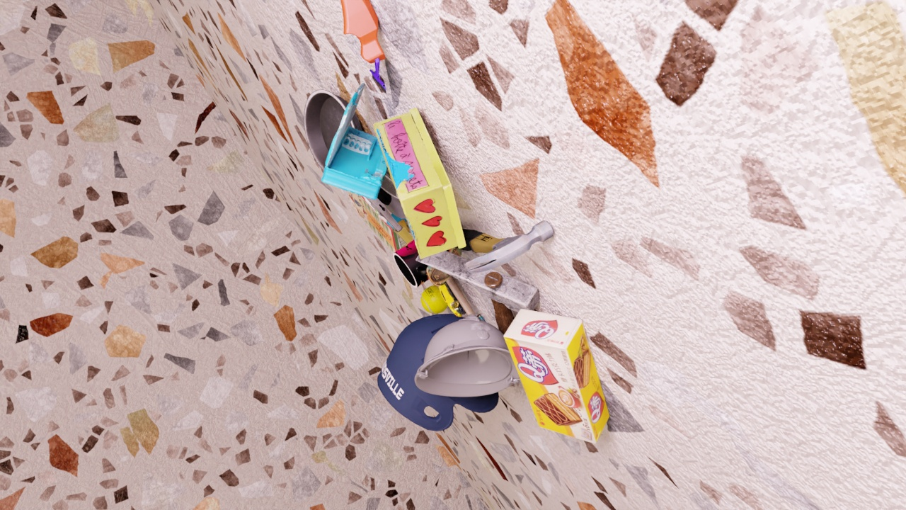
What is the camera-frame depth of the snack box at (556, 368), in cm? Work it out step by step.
Opposite edges: (538, 311), (577, 439)
True size parallel to the image plane ~ 21.1 cm
Apparent size = sqrt((577 - 538)**2 + (439 - 311)**2) = 134 px
Focal length ~ 650 px
Distance = focal length * true size / apparent size = 650 * 21.1 / 134 = 102.4 cm
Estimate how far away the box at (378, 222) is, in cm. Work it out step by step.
Opposite edges: (351, 195), (411, 241)
True size parallel to the image plane ~ 17.6 cm
Apparent size = sqrt((411 - 351)**2 + (241 - 195)**2) = 76 px
Distance = focal length * true size / apparent size = 650 * 17.6 / 76 = 150.5 cm
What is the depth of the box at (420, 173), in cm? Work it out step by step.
Opposite edges: (396, 116), (446, 250)
True size parallel to the image plane ~ 21.5 cm
Apparent size = sqrt((446 - 396)**2 + (250 - 116)**2) = 143 px
Distance = focal length * true size / apparent size = 650 * 21.5 / 143 = 97.7 cm
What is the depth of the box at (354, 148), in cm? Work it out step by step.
Opposite edges: (364, 84), (328, 185)
True size parallel to the image plane ~ 17.9 cm
Apparent size = sqrt((364 - 328)**2 + (185 - 84)**2) = 107 px
Distance = focal length * true size / apparent size = 650 * 17.9 / 107 = 108.7 cm
